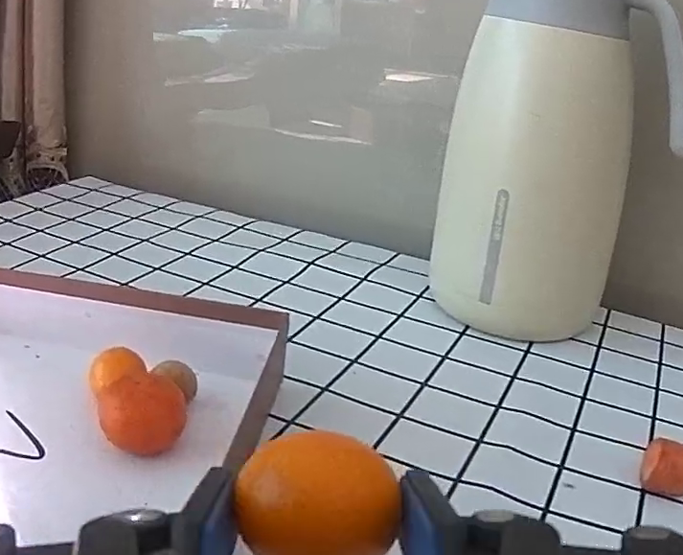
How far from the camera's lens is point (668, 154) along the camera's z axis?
1.749ft

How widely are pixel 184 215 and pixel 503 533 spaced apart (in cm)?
61.9

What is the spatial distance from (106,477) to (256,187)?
1.458 ft

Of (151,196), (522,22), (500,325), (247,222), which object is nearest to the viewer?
(522,22)

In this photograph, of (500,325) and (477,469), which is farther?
(500,325)

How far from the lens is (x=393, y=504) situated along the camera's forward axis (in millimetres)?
129

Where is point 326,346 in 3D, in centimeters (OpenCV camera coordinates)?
(-1.0, 4.5, 46.4)

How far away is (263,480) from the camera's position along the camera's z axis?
129mm

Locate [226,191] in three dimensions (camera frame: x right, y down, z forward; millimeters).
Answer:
(-119, -90, 735)

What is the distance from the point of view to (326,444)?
136 millimetres

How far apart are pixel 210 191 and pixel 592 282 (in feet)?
1.377

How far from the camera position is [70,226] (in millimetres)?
626

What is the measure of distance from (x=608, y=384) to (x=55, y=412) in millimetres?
343

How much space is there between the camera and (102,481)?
0.312 meters

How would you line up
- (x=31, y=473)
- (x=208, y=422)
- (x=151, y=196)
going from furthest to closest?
(x=151, y=196) > (x=208, y=422) > (x=31, y=473)

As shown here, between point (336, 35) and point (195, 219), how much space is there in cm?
21.7

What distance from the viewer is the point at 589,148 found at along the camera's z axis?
443 mm

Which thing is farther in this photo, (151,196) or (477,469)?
(151,196)

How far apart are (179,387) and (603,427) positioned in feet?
0.803

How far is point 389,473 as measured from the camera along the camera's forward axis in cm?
13.4

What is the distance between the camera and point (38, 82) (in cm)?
75.6

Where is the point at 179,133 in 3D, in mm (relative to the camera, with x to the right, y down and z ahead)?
(-172, -155, 744)
